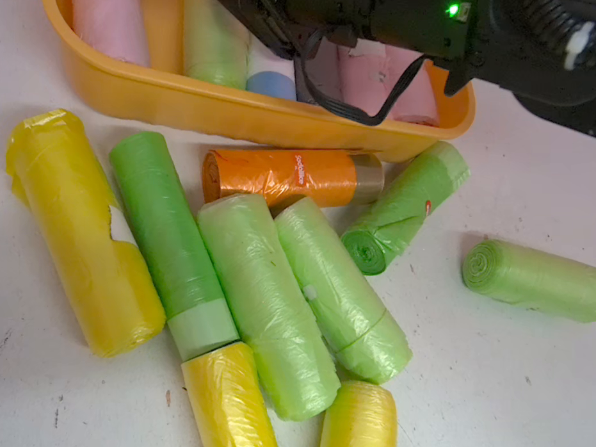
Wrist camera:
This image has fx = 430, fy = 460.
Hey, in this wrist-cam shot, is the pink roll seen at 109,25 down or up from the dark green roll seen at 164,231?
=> up
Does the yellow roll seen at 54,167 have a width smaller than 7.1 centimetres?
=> yes
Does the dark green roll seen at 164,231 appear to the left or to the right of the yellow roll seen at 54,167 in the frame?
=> right
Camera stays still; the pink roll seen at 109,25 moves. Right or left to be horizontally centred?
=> right
